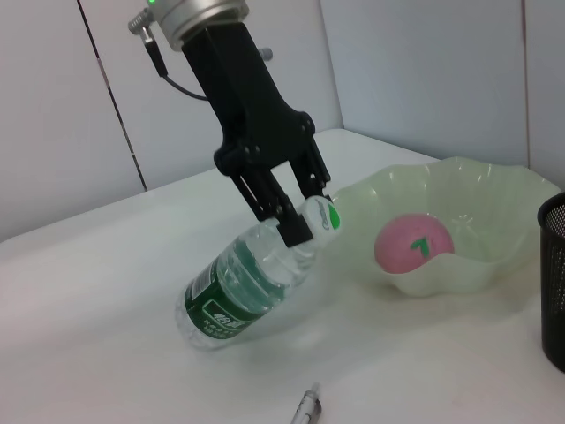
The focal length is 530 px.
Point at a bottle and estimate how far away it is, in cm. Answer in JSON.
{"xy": [258, 271], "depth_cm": 37.8}
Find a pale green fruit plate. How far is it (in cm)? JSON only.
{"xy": [487, 203], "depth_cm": 54.2}
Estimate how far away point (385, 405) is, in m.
0.364
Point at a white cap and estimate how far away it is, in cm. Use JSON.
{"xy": [319, 211], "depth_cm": 37.2}
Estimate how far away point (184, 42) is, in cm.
34.6
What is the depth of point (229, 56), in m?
0.340
